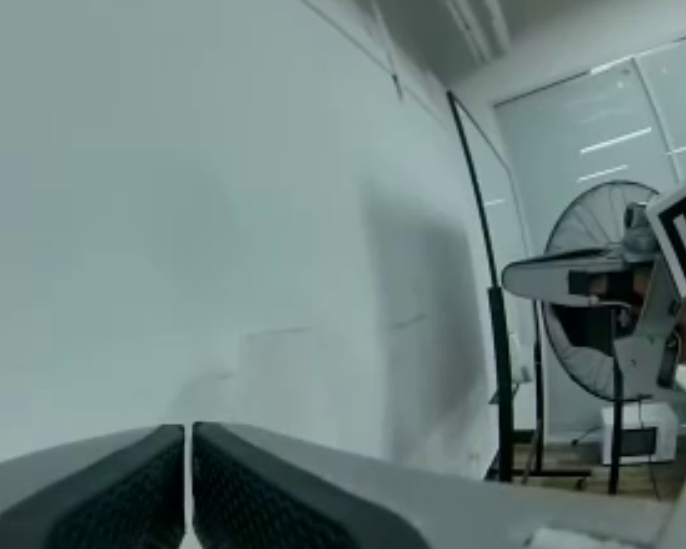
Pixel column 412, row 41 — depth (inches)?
96.7
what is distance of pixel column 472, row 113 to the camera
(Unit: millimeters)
2878
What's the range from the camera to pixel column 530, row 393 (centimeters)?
262.8
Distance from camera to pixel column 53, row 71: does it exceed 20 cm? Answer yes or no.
Yes.
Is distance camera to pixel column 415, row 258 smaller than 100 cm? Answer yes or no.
No.
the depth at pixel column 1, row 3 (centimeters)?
31.1
